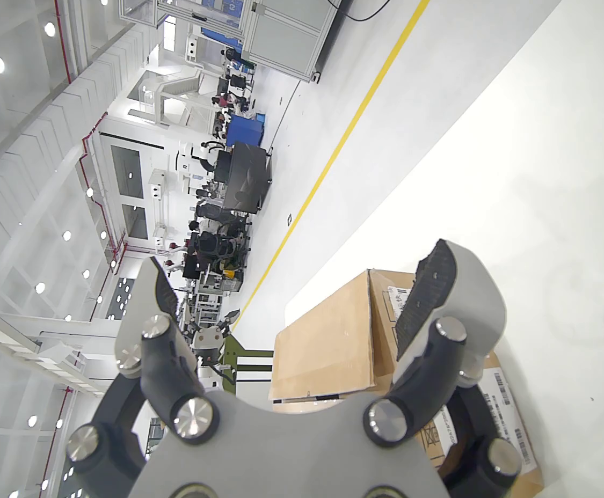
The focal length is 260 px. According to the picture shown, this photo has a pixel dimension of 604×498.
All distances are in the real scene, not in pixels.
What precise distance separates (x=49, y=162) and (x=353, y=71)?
16.012 ft

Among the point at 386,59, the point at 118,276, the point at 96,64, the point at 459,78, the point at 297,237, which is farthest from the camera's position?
the point at 118,276

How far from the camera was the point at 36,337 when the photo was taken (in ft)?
14.467

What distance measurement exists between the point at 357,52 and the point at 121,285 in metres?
7.059

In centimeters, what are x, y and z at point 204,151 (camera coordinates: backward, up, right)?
(-410.7, 158.5, -160.4)

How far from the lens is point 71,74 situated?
14.567 ft

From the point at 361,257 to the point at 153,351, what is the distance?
0.527 metres

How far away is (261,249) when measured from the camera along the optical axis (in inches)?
153.45

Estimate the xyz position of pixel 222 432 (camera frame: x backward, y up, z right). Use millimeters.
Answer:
(-54, -40, -17)

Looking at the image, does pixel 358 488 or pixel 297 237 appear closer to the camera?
pixel 358 488

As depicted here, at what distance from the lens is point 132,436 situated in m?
0.069

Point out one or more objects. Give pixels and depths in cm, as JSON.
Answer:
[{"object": "box", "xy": [327, 339], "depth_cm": 34.4}]

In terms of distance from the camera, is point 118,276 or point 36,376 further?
point 118,276

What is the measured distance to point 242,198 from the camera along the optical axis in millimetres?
4000

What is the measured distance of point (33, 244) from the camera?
4245 millimetres

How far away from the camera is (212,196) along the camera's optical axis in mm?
4455

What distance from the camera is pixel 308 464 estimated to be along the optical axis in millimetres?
50

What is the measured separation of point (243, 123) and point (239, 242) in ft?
7.015
